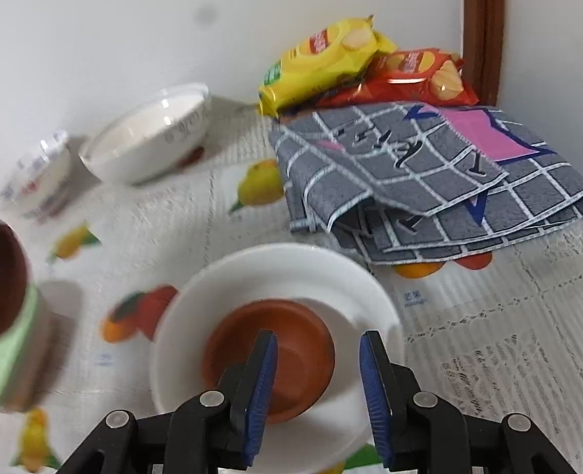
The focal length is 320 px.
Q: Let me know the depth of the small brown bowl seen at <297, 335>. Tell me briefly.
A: Depth: 163 millimetres.
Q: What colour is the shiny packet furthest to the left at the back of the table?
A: mostly yellow
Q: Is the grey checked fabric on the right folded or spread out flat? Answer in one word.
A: folded
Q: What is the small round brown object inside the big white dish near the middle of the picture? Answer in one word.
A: bowl
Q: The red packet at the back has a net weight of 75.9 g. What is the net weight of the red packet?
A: 75.9 g
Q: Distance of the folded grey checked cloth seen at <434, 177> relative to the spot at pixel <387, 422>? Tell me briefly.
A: 220 millimetres
